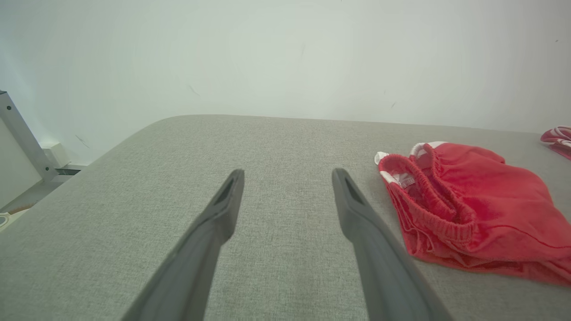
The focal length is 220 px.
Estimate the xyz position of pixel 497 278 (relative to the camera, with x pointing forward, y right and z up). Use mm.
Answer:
(188, 195, -100)

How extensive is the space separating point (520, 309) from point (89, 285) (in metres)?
0.376

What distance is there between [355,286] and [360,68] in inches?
22.41

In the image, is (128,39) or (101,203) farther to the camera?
(128,39)

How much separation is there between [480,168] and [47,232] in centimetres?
49.2

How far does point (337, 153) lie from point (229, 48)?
453 millimetres

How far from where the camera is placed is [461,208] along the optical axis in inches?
7.41

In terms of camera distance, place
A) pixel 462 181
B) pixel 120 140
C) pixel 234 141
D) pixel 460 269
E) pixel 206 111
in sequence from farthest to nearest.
pixel 120 140, pixel 206 111, pixel 234 141, pixel 462 181, pixel 460 269

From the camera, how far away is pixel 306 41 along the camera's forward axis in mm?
561

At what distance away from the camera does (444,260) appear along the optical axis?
19.4cm

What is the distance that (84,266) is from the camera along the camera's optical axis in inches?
7.76

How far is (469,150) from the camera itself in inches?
9.47

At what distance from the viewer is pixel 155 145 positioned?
0.382 meters

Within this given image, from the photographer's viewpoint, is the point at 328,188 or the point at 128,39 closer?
the point at 328,188

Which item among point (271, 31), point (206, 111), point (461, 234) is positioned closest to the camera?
point (461, 234)

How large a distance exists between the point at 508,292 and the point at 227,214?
25.7cm

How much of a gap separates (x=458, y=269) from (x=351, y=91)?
20.92 inches

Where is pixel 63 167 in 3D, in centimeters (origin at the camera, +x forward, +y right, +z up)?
(77.2, -83.0, 0.8)

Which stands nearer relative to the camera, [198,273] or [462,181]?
[198,273]

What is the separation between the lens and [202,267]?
65 millimetres

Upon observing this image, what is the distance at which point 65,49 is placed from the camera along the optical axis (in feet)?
1.973

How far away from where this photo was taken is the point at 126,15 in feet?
1.807

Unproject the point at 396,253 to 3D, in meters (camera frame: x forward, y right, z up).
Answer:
(0.067, 0.035, -0.026)
